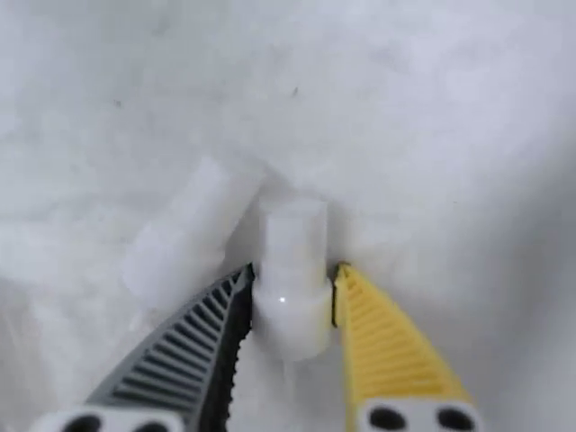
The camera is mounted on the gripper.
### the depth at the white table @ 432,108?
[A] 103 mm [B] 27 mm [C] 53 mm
A

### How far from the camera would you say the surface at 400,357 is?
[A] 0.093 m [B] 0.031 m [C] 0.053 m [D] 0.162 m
A

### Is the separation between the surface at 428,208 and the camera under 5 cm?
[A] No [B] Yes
A

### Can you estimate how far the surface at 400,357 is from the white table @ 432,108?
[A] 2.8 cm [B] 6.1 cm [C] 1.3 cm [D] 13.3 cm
B

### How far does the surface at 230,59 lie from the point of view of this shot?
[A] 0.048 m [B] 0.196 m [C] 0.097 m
C

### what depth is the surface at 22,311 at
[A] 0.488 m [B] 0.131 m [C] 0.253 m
B

